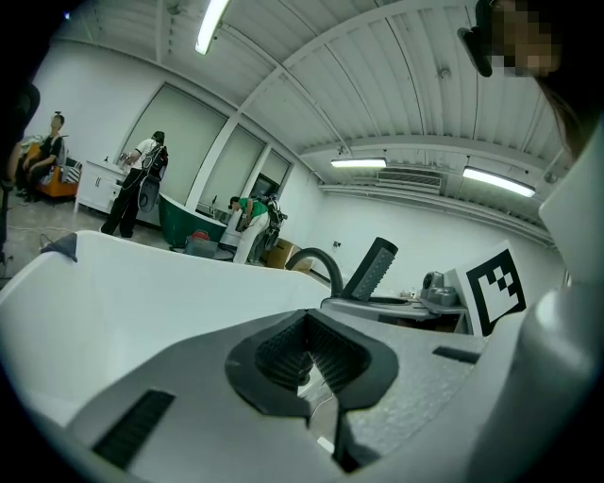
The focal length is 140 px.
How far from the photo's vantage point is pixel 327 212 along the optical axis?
14.248 ft

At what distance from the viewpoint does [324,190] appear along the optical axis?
171.08 inches

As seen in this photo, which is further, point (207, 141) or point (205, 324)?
point (207, 141)

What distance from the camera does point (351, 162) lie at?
2.558 metres

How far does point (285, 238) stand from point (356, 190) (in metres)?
2.301

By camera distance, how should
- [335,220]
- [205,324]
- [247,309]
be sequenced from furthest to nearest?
[335,220] → [247,309] → [205,324]

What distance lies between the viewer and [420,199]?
7.933 ft

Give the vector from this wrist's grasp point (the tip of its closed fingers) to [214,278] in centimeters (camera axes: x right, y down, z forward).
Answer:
(-50.8, 17.0, 61.0)

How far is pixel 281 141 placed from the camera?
2.922m

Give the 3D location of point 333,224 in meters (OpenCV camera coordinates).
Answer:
(0.896, -0.454, 4.106)

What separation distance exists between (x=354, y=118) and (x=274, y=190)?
2445mm

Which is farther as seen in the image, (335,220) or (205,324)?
(335,220)

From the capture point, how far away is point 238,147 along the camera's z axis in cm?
263.2

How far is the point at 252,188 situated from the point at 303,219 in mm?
1721

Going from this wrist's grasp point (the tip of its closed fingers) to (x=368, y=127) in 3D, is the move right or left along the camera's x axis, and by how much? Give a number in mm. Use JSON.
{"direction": "right", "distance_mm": 1073}

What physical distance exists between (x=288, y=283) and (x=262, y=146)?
10.706 ft

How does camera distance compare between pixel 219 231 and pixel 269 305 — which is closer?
pixel 269 305

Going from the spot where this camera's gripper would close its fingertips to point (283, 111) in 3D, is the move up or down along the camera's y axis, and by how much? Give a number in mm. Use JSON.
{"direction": "up", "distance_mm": 2487}

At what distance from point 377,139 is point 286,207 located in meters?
2.597

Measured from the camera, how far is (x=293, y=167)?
11.546ft

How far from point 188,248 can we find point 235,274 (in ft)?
3.660

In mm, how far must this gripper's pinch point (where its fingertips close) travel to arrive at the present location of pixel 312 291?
1092

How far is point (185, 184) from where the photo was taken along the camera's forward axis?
219.0cm

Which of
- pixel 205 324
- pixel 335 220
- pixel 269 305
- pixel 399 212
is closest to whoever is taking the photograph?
pixel 205 324

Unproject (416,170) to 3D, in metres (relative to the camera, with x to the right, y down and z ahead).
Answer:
(2.137, -1.306, 2.110)

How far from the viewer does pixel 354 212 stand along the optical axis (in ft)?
12.327

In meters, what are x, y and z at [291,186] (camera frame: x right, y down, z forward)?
(-0.313, -1.415, 3.645)
